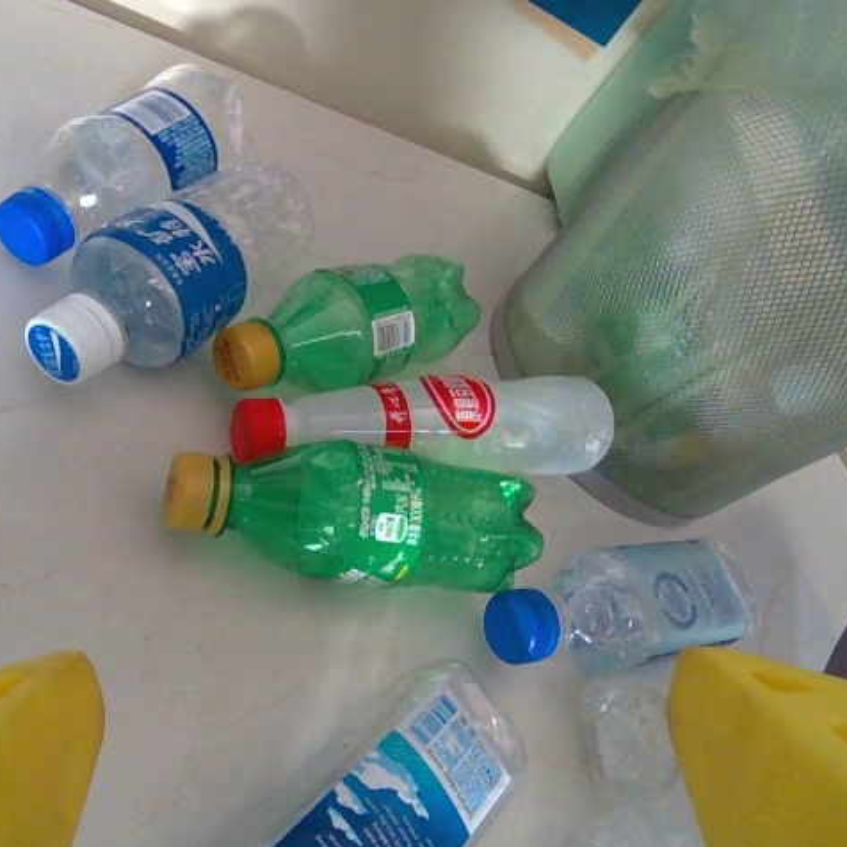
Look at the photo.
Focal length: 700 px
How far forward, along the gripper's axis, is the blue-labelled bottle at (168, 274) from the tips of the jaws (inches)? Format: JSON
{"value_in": 8.1}

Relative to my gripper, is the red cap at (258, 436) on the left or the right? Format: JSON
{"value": "left"}

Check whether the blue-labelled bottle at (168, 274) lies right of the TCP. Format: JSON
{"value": false}

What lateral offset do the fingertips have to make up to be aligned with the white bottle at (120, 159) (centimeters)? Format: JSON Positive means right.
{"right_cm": -11.9}

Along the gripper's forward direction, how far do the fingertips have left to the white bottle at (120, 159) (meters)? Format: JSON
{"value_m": 0.268}

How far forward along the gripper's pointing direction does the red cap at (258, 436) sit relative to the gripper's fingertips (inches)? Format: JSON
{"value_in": 7.9}

